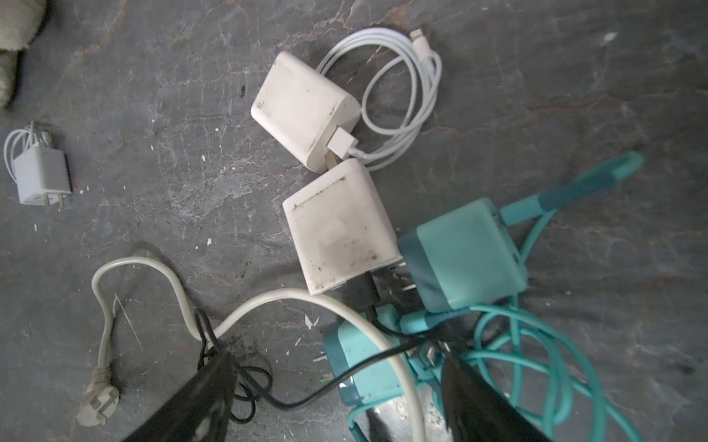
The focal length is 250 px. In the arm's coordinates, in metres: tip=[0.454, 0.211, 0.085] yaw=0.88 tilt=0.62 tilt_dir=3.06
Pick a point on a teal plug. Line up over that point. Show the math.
Teal plug: pixel (364, 384)
Where the gripper would land: (367, 321)
Error right in the picture ~ -0.003 m
Error up in the picture ~ -0.034 m
Picture right, in the arm's axes = (cos(yaw), sin(yaw)) = (cos(0.88), sin(0.88)) = (0.637, 0.771)
Picture up, in the arm's axes = (-sin(yaw), cos(yaw)) = (-0.771, 0.637)
Move = error right * picture right + error up * picture up = -0.003 * (0.637, 0.771) + (-0.034) * (-0.771, 0.637) = (0.024, -0.024) m
New position = tip + move = (0.454, 0.211) + (0.024, -0.024) = (0.478, 0.187) m
Distance to move = sqrt(0.024**2 + (-0.024)**2) = 0.034 m
Lined up to begin with (within 0.02 m)? 0.034 >= 0.02, so no
